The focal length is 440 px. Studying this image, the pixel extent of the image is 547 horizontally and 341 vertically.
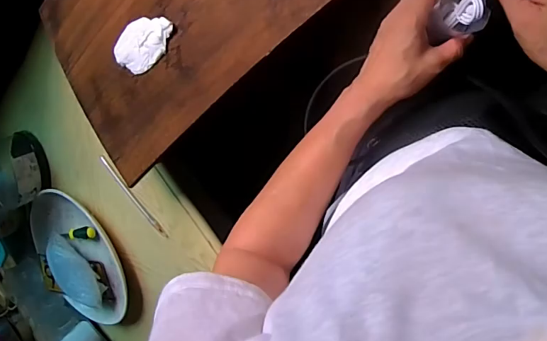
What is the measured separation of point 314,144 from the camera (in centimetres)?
39.0

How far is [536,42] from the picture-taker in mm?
245

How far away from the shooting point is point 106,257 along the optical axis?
883 mm

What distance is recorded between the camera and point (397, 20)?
35.6cm

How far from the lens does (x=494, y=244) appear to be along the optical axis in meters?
0.20

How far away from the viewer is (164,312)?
0.30 meters

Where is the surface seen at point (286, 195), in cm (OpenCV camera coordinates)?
(1.1, 2.2, 39.6)

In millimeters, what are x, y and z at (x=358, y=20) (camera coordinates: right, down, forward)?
(123, -225, 620)

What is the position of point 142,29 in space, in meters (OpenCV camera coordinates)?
(-0.190, -0.178, 0.564)

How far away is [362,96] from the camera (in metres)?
0.37

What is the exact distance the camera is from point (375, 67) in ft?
1.21

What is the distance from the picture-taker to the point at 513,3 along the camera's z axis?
251 millimetres
